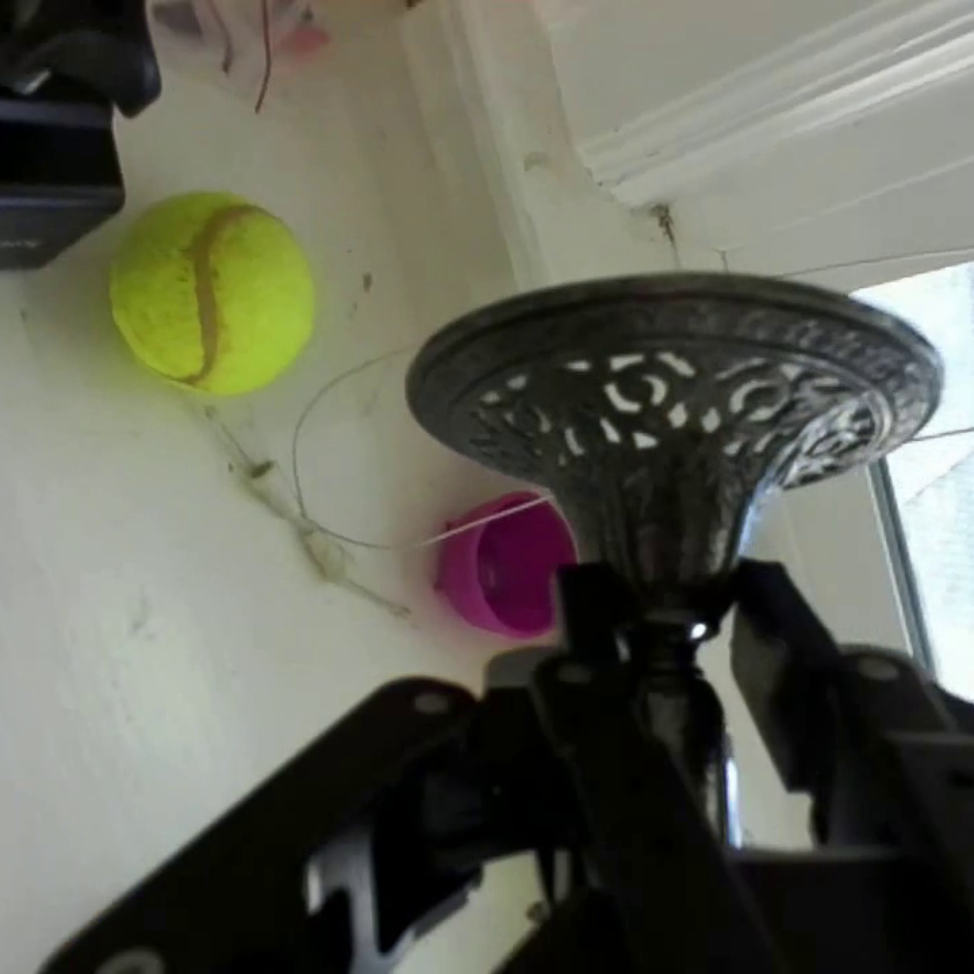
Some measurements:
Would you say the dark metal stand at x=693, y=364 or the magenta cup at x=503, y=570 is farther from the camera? magenta cup
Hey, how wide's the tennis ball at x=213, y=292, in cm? 6.5
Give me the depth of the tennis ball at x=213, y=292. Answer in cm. 30.2
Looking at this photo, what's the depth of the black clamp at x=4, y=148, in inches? 9.7
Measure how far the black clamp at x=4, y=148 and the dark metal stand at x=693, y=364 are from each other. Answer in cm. 19.2
